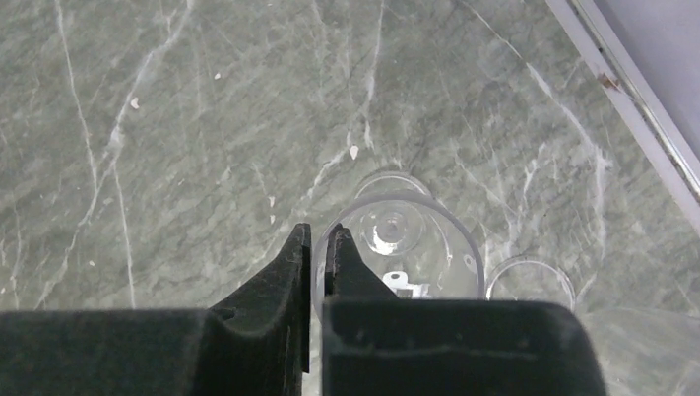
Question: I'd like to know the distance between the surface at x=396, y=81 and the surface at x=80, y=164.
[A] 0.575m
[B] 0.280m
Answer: B

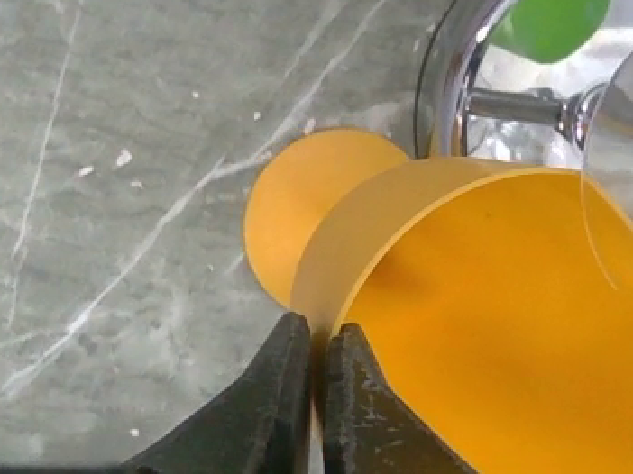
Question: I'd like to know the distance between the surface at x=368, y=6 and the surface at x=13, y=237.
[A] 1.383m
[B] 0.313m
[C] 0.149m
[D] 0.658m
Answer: C

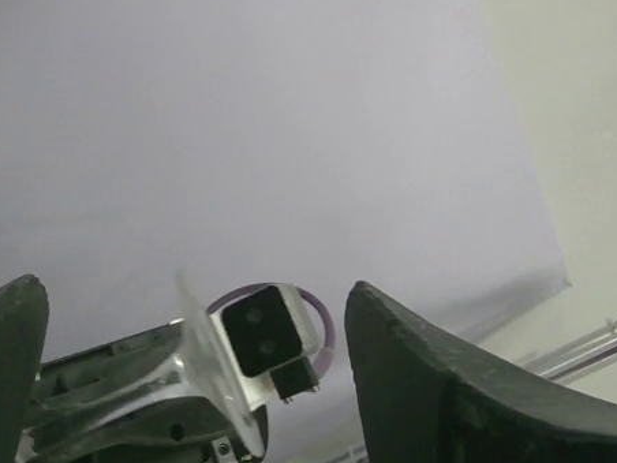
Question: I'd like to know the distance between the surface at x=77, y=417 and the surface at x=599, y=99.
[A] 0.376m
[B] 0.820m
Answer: B

